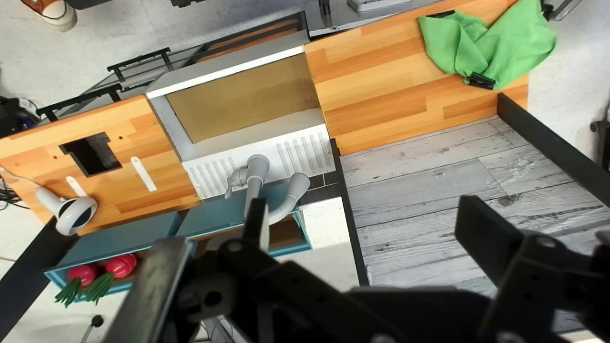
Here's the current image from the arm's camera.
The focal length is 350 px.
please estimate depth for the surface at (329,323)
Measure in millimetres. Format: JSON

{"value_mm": 74}

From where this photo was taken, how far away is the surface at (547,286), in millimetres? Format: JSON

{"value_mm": 88}

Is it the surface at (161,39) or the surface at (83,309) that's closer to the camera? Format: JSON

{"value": "surface at (161,39)"}

